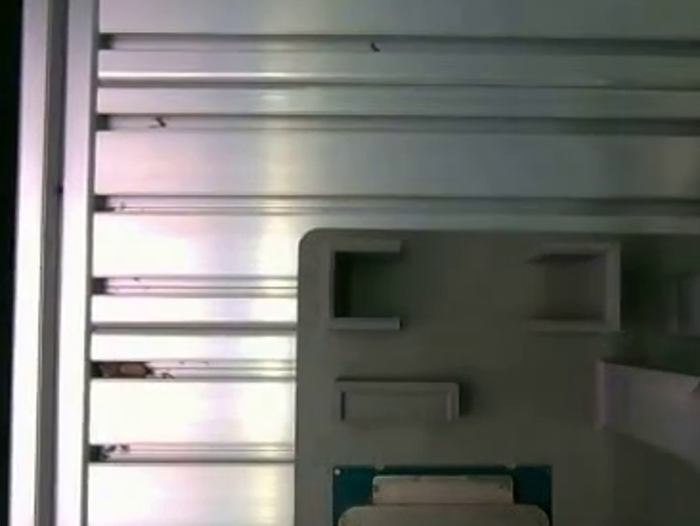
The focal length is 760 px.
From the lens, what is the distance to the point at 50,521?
1.194 feet

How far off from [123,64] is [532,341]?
0.238 m

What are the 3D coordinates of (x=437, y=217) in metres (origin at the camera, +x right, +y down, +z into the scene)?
(0.042, -0.022, 0.365)

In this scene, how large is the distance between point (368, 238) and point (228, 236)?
0.073 metres

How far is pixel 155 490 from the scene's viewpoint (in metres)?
0.361

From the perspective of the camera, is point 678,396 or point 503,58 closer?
point 678,396

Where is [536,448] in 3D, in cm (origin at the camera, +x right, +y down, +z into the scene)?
(8.7, 8.7, 34.8)

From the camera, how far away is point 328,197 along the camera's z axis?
368 mm

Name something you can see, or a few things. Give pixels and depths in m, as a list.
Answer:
- ribbed aluminium table (419, 39): 0.372 m
- pale grey moulded fixture plate (456, 310): 0.354 m

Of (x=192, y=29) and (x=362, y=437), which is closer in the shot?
(x=362, y=437)

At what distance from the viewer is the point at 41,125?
37.5 cm

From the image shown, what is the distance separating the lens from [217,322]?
36.6 centimetres

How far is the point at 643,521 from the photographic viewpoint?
0.343m

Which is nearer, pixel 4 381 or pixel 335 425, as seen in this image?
pixel 335 425

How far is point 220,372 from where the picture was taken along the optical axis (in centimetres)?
36.4

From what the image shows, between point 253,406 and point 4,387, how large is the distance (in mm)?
939

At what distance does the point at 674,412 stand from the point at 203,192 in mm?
233

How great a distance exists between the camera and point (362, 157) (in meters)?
0.368
